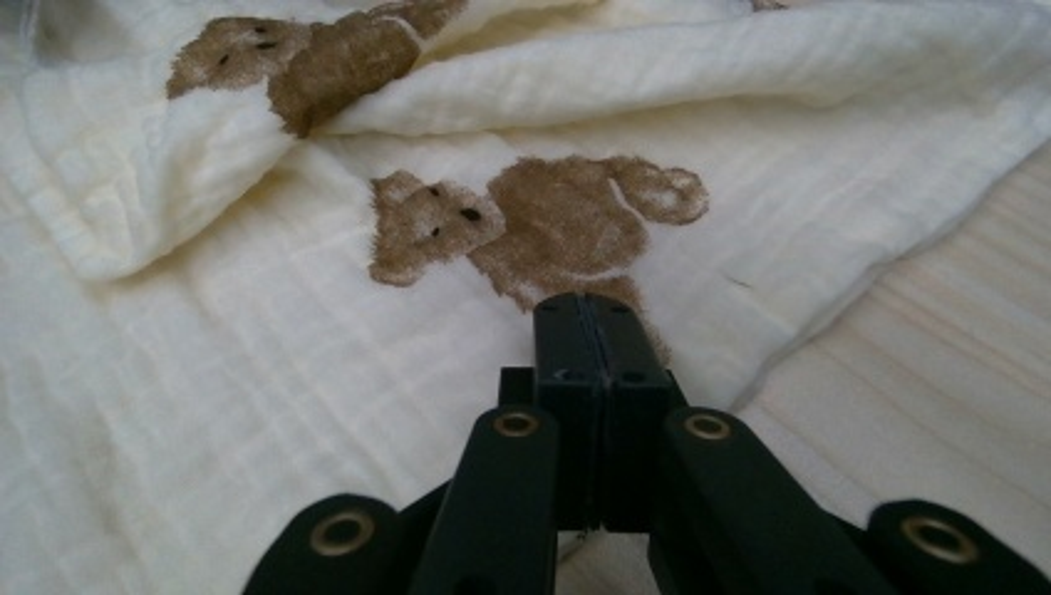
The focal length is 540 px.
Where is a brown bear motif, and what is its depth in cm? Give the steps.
Position in the image: (554, 236)
Edge pixels: (378, 228), (646, 234)
Size in the image = sqrt((646 - 378)^2 + (234 - 228)^2) = 268 px
True size ≈ 6.4 cm
Distance from the camera = focal length * true size / size in the image = 540 * 6.4 / 268 = 12.9 cm
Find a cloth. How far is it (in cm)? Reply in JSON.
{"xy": [239, 383], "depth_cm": 11.5}
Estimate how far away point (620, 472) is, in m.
0.074
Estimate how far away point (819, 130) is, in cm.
13.9
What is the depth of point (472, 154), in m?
0.139
